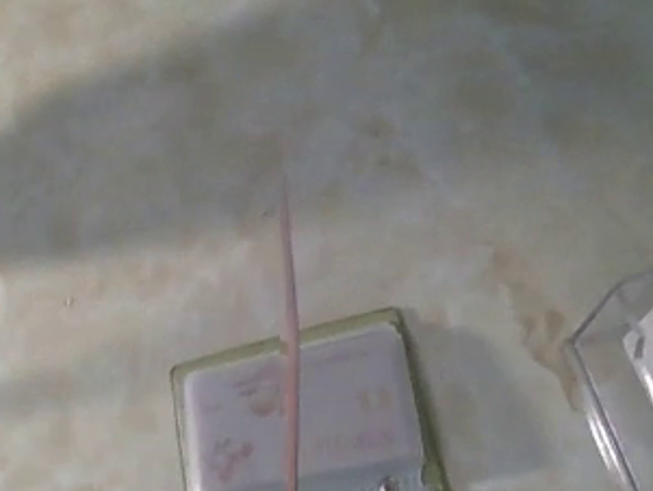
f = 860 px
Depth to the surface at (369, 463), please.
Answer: 32.9 cm
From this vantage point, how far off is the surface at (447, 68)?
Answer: 44.2 cm
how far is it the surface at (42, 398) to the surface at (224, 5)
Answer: 24.3 cm
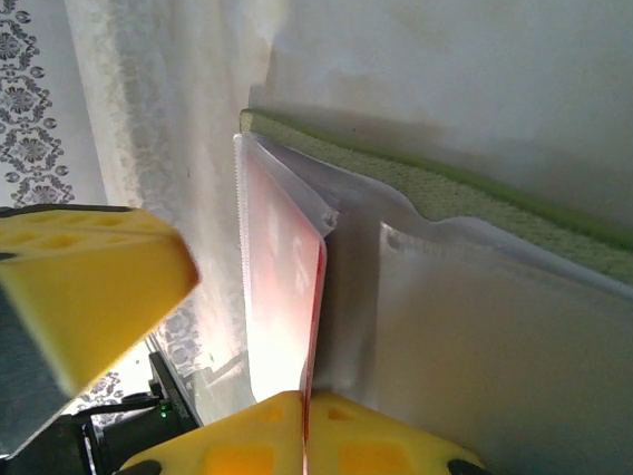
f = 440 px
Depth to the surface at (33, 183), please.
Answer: 54.3 cm
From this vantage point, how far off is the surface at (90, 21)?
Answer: 34.8 cm
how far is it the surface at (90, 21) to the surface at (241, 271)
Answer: 29.9 cm
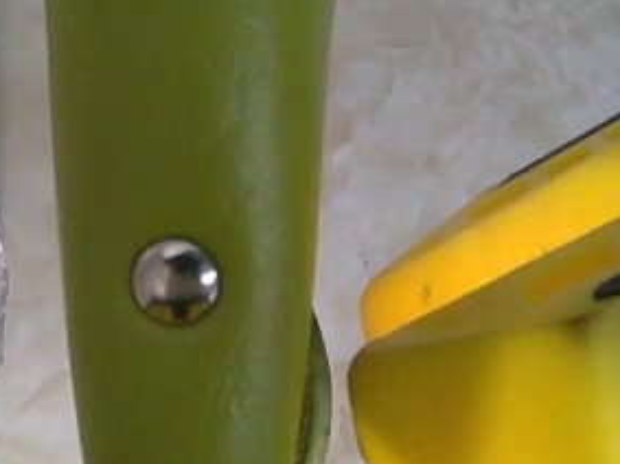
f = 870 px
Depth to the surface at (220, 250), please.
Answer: 5.5 cm
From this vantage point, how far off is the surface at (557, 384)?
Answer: 8.0 cm
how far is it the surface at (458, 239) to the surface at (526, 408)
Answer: 5.8 cm
